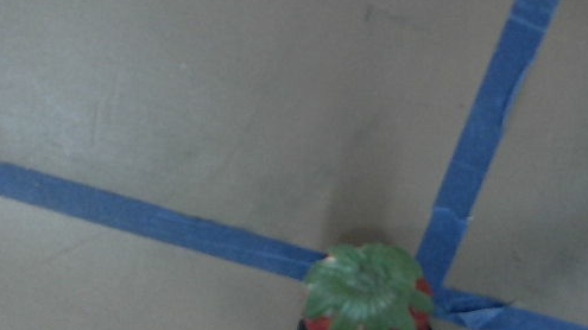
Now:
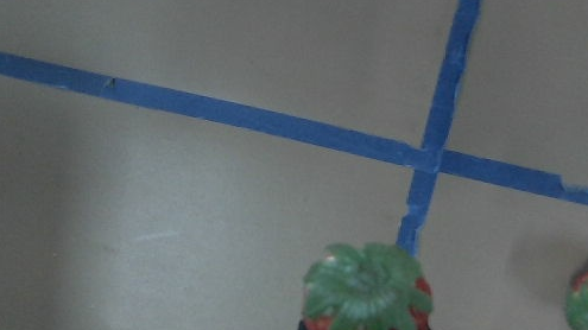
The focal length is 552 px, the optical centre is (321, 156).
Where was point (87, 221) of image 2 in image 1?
out of view
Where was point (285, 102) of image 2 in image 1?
out of view
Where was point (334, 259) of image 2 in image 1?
moved
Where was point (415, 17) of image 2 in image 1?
out of view
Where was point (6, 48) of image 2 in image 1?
out of view
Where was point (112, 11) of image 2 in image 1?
out of view
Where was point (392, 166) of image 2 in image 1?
out of view
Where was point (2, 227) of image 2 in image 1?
out of view
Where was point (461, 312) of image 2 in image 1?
out of view
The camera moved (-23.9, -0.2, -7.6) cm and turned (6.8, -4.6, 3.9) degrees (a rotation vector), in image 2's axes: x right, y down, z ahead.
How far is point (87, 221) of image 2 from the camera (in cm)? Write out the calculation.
Same point in image 1: out of view, so can't triangulate
Estimated depth: about 24.5 cm
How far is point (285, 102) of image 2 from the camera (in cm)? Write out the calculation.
Same point in image 1: out of view, so can't triangulate
Estimated depth: about 22.8 cm
